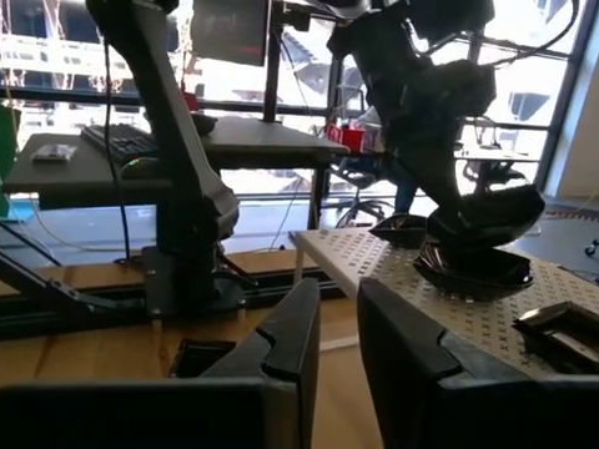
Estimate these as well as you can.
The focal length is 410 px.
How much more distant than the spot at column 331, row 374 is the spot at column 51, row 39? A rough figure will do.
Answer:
Close to 217 centimetres.
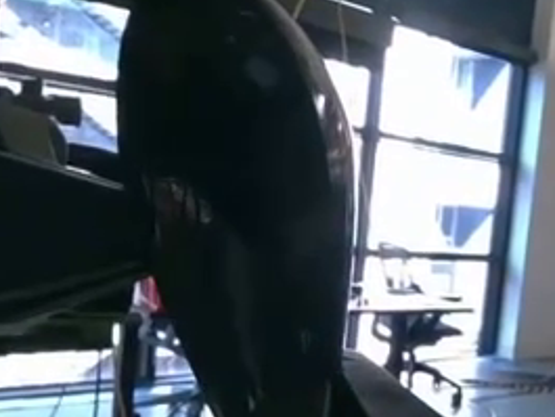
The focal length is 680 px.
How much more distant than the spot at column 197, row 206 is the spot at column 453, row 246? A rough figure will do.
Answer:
Close to 471 centimetres.
